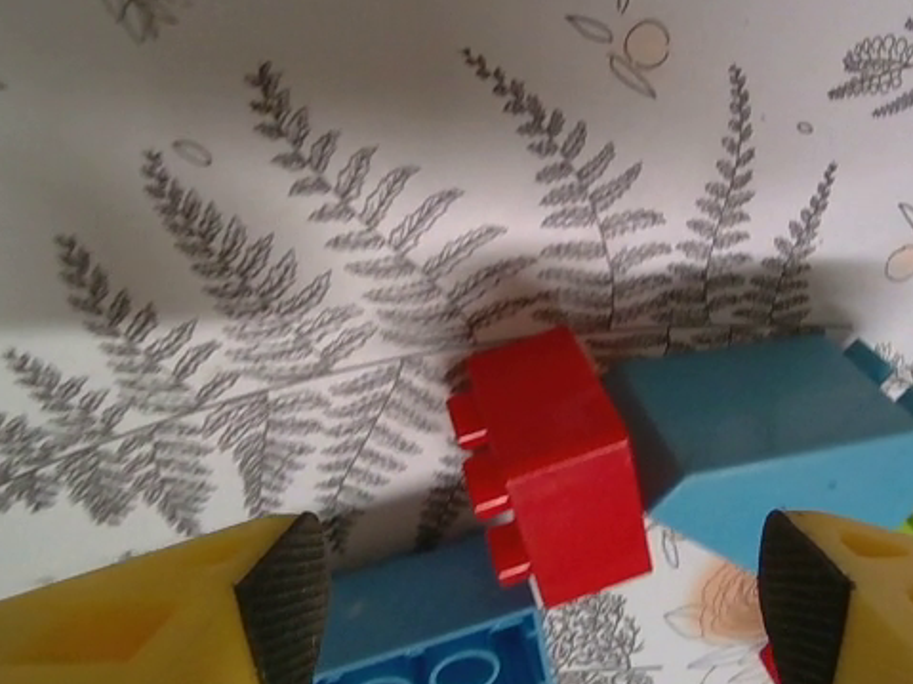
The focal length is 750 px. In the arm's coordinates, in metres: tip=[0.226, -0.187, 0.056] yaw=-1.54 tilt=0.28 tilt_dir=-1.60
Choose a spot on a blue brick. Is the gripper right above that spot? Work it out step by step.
Blue brick: pixel (418, 656)
Spot straight below the gripper: (509, 459)
Error right in the image ≈ -0.017 m
Error up in the image ≈ -0.052 m
Image right, in the arm's axes = (cos(yaw), sin(yaw)) = (cos(-1.54), sin(-1.54)) = (0.031, -1.000)
Image up, in the arm's axes = (-sin(yaw), cos(yaw)) = (1.000, 0.031)
Move = error right * image right + error up * image up = -0.017 * (0.031, -1.000) + (-0.052) * (1.000, 0.031) = (-0.053, 0.015) m
Goal = tip + move = (0.226, -0.187) + (-0.053, 0.015) = (0.173, -0.172) m
Length of the move = sqrt((-0.053)^2 + 0.015^2) = 0.055 m
Lined up (within 0.02 m)? 0.055 >= 0.02, so no
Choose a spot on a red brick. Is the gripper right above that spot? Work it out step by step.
Red brick: pixel (551, 467)
Spot straight below the gripper: (509, 459)
Error right in the image ≈ 0.005 m
Error up in the image ≈ 0.001 m
Image right, in the arm's axes = (cos(yaw), sin(yaw)) = (cos(-1.54), sin(-1.54)) = (0.031, -1.000)
Image up, in the arm's axes = (-sin(yaw), cos(yaw)) = (1.000, 0.031)
Move = error right * image right + error up * image up = 0.005 * (0.031, -1.000) + 0.001 * (1.000, 0.031) = (0.001, -0.005) m
Goal = tip + move = (0.226, -0.187) + (0.001, -0.005) = (0.227, -0.192) m
Length of the move = sqrt(0.001^2 + (-0.005)^2) = 0.005 m
Lined up (within 0.02 m)? 0.005 < 0.02, so yes
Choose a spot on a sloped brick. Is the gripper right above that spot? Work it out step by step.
Sloped brick: pixel (780, 427)
Spot straight below the gripper: (509, 459)
Error right in the image ≈ 0.047 m
Error up in the image ≈ -0.005 m (measured in the arm's xy plane; from this camera angle, the point appears above the landing spot)
Image right, in the arm's axes = (cos(yaw), sin(yaw)) = (cos(-1.54), sin(-1.54)) = (0.031, -1.000)
Image up, in the arm's axes = (-sin(yaw), cos(yaw)) = (1.000, 0.031)
Move = error right * image right + error up * image up = 0.047 * (0.031, -1.000) + (-0.005) * (1.000, 0.031) = (-0.004, -0.047) m
Goal = tip + move = (0.226, -0.187) + (-0.004, -0.047) = (0.222, -0.234) m
Length of the move = sqrt((-0.004)^2 + (-0.047)^2) = 0.047 m
Lined up (within 0.02 m)? 0.047 >= 0.02, so no
